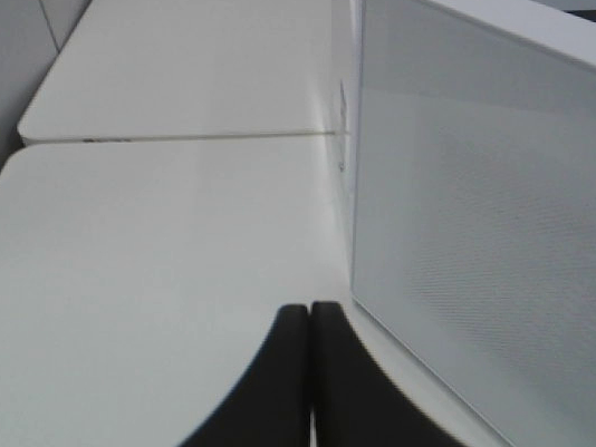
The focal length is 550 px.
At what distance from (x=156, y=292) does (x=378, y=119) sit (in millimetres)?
239

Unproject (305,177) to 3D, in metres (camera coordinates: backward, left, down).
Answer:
(-0.547, -0.007, -0.046)

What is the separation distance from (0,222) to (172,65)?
0.31 m

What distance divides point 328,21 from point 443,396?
1.992 feet

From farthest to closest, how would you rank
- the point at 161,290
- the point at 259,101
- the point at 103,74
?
the point at 103,74 → the point at 259,101 → the point at 161,290

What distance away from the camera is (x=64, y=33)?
2.568 ft

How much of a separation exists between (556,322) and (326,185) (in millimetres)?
303

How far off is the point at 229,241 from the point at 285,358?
0.40 m

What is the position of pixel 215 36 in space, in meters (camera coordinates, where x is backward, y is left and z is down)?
(-0.783, 0.117, -0.267)

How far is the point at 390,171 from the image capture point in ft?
1.04

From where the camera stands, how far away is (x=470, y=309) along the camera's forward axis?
0.31m

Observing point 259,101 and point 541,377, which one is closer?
point 541,377

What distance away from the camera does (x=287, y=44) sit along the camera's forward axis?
76.0 centimetres

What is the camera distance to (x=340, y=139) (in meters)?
0.49

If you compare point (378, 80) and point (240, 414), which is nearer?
point (240, 414)

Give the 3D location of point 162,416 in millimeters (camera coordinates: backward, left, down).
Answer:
(-368, 88, 126)

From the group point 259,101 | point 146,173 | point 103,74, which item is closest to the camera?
point 146,173

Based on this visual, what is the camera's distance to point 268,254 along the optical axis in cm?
47.1

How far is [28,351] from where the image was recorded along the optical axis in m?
0.41

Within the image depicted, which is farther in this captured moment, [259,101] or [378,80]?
[259,101]

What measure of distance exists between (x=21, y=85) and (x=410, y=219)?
55.0cm

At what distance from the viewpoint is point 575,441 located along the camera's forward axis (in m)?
0.29

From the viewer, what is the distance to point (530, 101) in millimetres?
220
